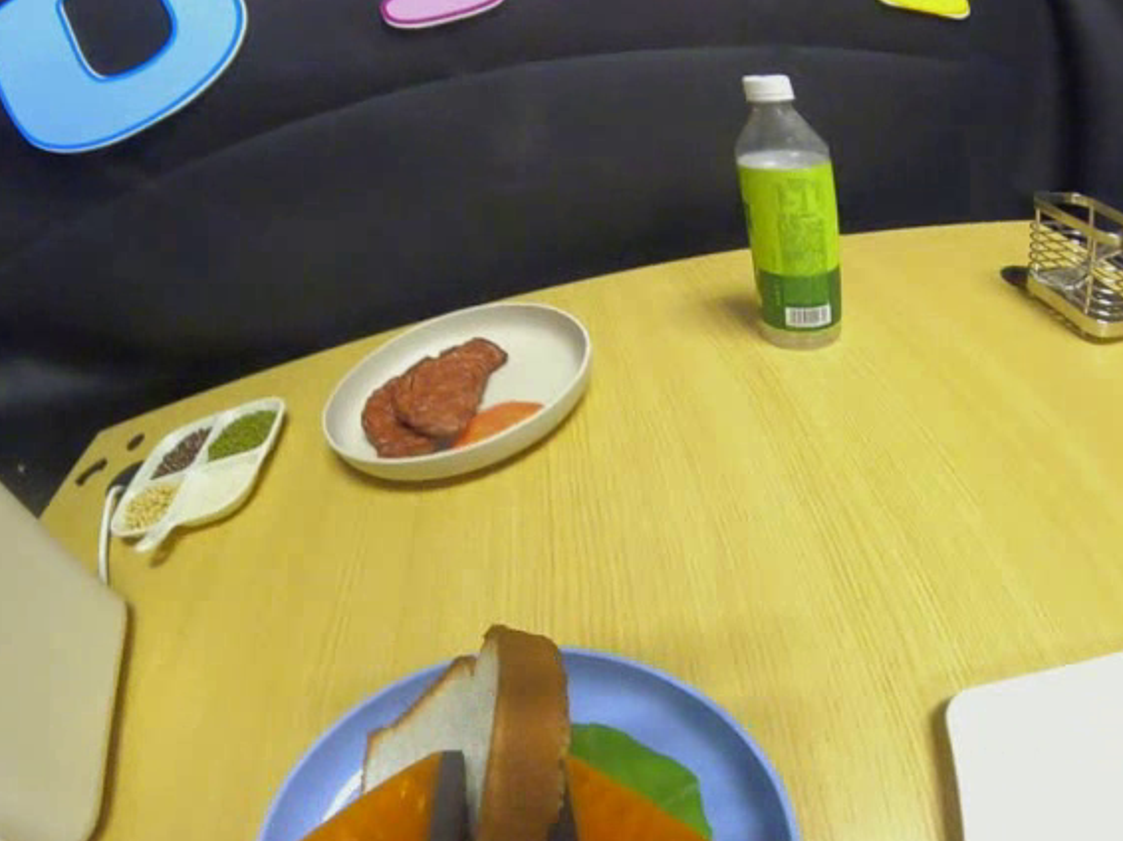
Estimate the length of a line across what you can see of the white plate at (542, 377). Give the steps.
True size ≈ 20.5 cm
Edge pixels: (328, 437), (590, 350)
Apparent size = √((590 - 328)² + (437 - 350)²) = 276 px
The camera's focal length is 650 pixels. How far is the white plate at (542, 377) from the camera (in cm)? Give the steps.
Distance from the camera = focal length · true size / apparent size = 650 · 20.5 / 276 = 48.3 cm
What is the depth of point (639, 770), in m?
0.212
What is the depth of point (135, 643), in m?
0.373
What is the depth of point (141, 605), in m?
0.399
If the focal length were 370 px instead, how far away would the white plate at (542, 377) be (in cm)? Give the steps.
Distance from the camera = focal length · true size / apparent size = 370 · 20.5 / 276 = 27.5 cm
